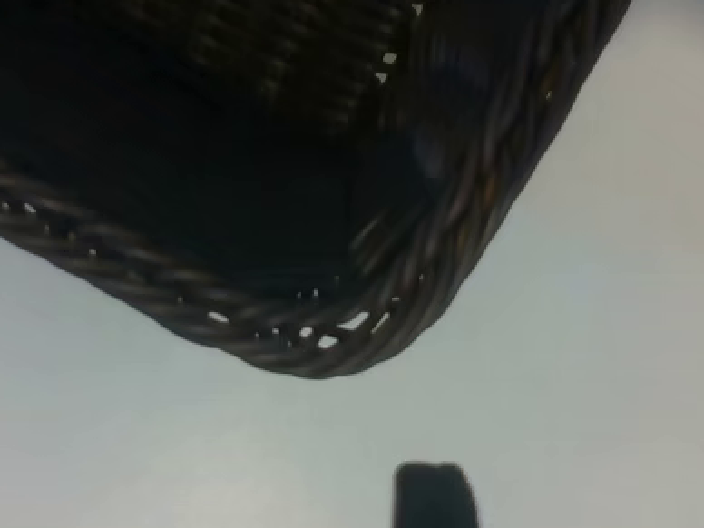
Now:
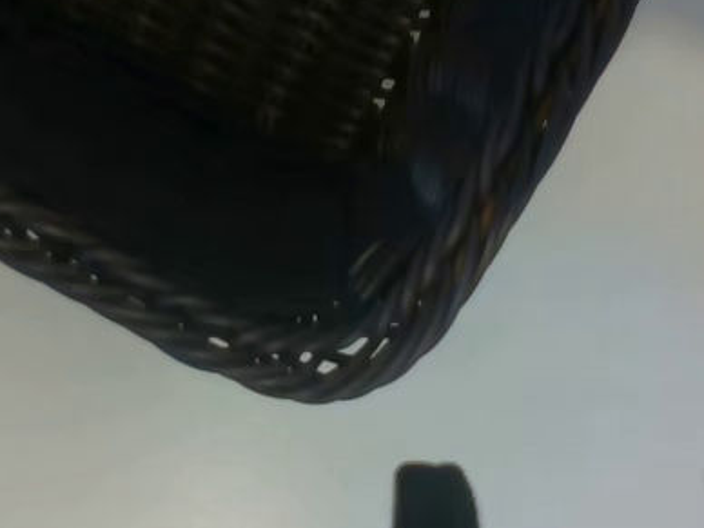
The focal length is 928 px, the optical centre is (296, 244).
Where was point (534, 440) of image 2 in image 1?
[531, 420]
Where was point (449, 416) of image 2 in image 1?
[447, 396]
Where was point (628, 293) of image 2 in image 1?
[628, 274]
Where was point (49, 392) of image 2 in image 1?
[48, 370]
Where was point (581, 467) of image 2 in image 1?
[578, 448]
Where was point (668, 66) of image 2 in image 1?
[671, 47]
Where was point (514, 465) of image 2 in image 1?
[511, 445]
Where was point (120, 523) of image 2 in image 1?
[118, 500]
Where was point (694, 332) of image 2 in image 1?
[693, 315]
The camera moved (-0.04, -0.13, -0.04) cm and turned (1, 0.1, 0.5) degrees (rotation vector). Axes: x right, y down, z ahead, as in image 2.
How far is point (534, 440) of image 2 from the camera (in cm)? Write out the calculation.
In image 1: (531, 420)
Lens distortion: small
With the camera's turn undone = (531, 420) rotated by (-1, -0.1, -0.5) degrees = (532, 435)
Disparity in y = 435 − 440 = -5 px, too small to triangulate
Depth by eye ≈ 30.7 cm
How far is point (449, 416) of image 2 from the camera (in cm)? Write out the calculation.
In image 1: (447, 396)
Lens distortion: small
With the camera's turn undone = (447, 396) rotated by (-1, -0.1, -0.5) degrees = (447, 411)
Disparity in y = 411 − 416 = -5 px, too small to triangulate
Depth by eye ≈ 30.8 cm
